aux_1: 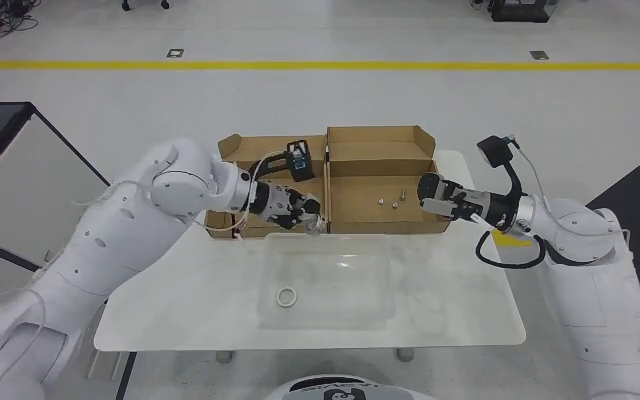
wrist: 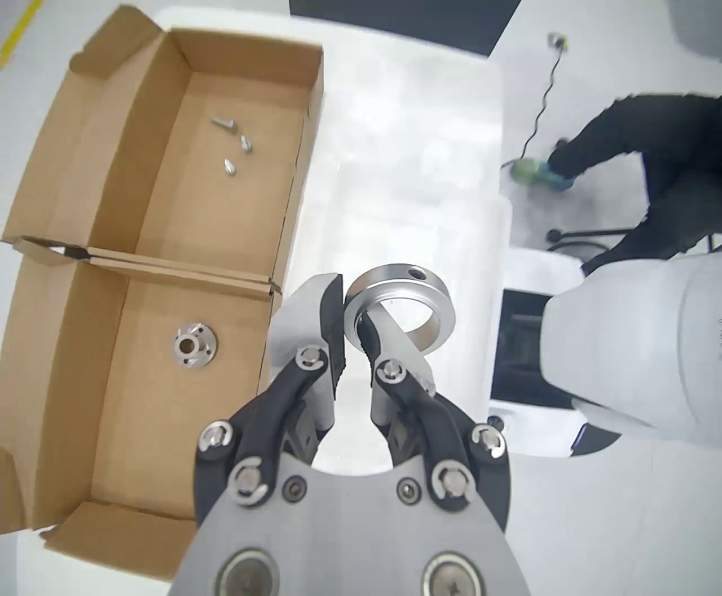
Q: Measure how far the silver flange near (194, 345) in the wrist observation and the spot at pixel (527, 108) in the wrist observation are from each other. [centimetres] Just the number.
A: 171.6
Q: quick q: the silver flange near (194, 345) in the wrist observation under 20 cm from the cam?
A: no
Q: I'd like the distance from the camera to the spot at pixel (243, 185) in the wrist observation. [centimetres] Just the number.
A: 37.4
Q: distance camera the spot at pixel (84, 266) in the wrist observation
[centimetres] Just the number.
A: 29.3
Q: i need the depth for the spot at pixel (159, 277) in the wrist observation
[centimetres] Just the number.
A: 31.1
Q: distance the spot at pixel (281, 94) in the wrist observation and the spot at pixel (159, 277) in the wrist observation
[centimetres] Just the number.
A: 31.7
